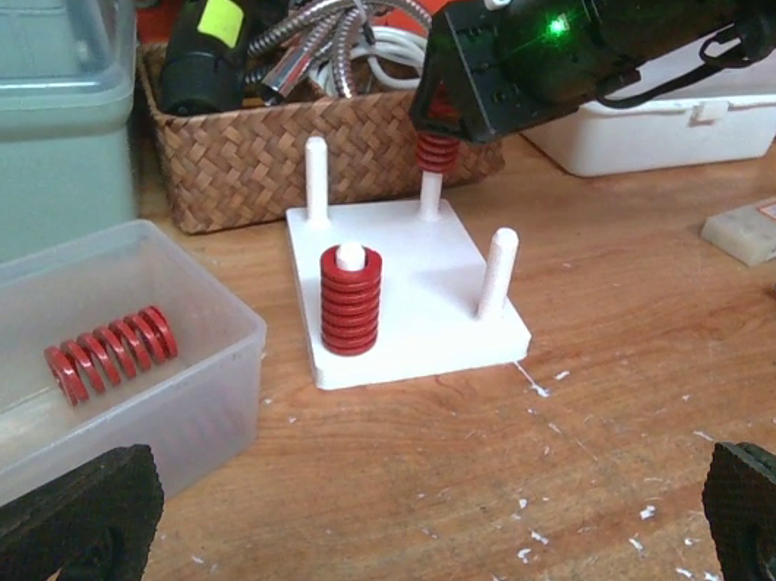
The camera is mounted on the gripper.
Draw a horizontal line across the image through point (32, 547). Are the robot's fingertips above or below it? above
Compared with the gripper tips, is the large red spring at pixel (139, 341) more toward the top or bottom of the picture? top
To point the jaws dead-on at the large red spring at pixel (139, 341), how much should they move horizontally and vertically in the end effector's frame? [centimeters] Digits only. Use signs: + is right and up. [-14.1, -7.7]
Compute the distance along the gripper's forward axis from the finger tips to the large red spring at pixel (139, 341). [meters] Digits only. 0.160
